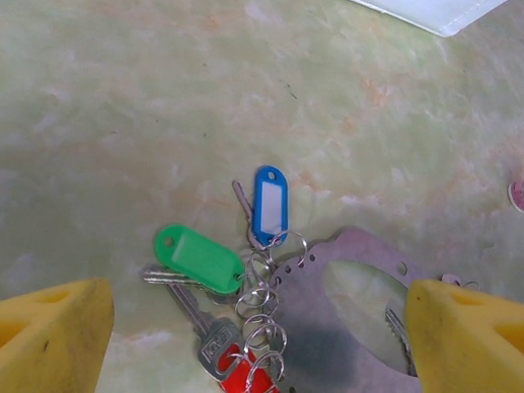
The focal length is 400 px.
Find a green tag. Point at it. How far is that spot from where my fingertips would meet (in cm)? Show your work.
Where the fingertips would meet: pixel (258, 274), depth ≈ 9.5 cm
Green tag: pixel (199, 257), depth ≈ 19.5 cm
Forward = object depth − fingertip depth = 19.5 − 9.5 = 10.0 cm
Right of the fingertips ≈ -2.8 cm
Down from the fingertips ≈ 2.3 cm
Total distance = √(forward² + right² + down²) = √(10.0² + (-2.8)² + 2.3²) = 10.6 cm
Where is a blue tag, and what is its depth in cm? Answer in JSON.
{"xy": [270, 204], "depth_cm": 23.0}
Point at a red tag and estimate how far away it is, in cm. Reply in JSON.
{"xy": [241, 368], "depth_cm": 19.0}
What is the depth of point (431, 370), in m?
0.082
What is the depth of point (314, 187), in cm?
25.9
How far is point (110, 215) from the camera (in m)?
0.188
